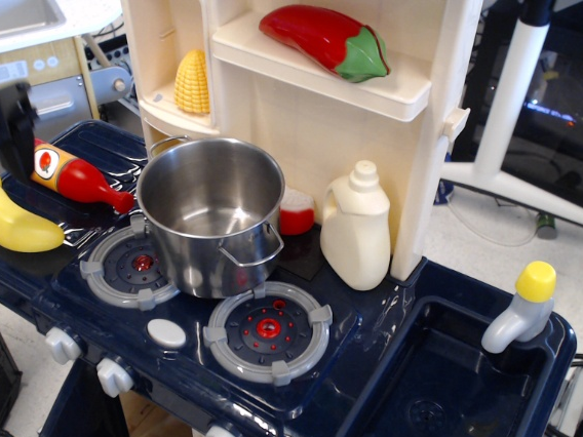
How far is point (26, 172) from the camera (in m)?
0.43
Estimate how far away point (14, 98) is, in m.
0.39
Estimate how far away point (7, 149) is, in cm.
42.2
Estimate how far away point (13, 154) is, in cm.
42.0
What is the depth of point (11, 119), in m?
0.40
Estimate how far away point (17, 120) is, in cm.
39.8
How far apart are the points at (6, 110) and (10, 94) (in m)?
0.01
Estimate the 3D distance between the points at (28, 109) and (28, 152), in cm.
2.8
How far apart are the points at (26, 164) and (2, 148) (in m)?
0.02
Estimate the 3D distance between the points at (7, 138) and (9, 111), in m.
0.03
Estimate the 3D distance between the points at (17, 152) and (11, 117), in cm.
2.5
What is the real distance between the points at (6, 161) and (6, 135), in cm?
7.9
